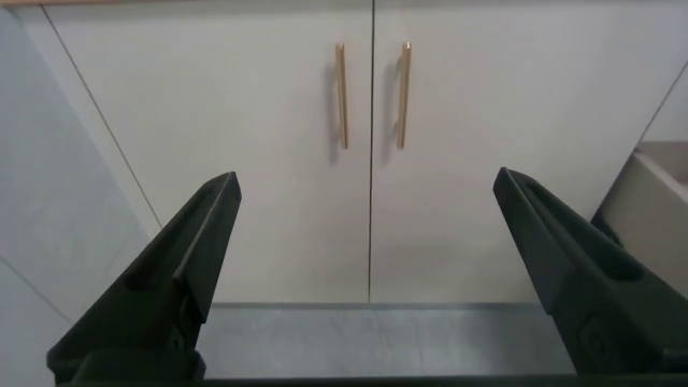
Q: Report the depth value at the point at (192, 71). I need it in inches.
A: roughly 17.9 inches
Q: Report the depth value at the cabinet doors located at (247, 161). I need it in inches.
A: roughly 21.7 inches
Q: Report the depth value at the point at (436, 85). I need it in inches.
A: roughly 18.1 inches
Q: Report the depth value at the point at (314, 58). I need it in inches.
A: roughly 17.3 inches
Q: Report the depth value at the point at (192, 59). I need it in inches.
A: roughly 17.5 inches
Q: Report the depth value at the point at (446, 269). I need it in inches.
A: roughly 28.5 inches
